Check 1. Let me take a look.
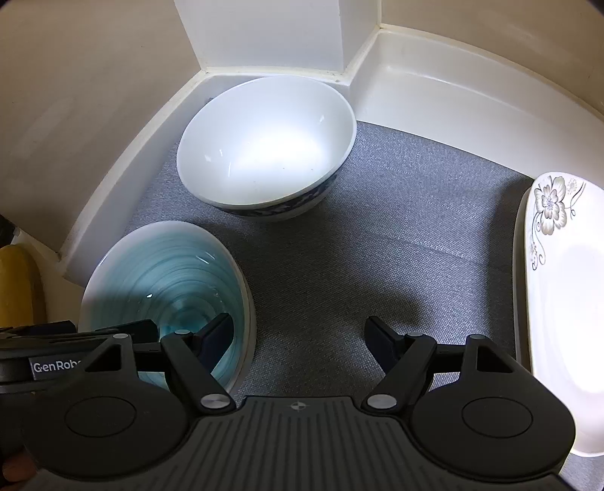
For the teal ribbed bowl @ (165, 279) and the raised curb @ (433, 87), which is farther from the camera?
the raised curb

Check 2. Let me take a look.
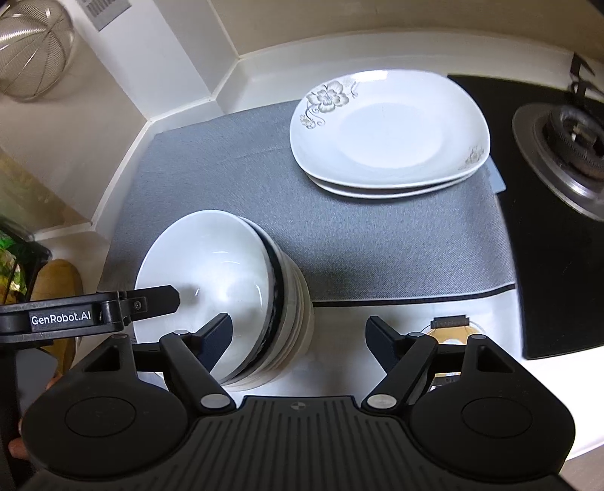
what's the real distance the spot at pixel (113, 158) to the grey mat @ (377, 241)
about 43 centimeters

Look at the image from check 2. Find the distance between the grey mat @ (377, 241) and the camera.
about 26 centimeters

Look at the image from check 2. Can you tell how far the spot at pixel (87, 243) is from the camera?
about 38 centimeters

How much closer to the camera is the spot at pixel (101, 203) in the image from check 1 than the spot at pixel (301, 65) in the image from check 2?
27 centimeters

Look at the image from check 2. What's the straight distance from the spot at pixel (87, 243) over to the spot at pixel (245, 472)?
about 49 centimeters

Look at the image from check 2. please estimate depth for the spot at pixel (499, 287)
about 20 centimeters

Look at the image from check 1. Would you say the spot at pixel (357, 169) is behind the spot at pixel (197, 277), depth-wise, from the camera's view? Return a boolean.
true

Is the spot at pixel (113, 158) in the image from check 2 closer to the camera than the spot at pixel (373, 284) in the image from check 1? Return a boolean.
false

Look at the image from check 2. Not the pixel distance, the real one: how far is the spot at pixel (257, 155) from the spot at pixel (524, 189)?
about 34 centimeters

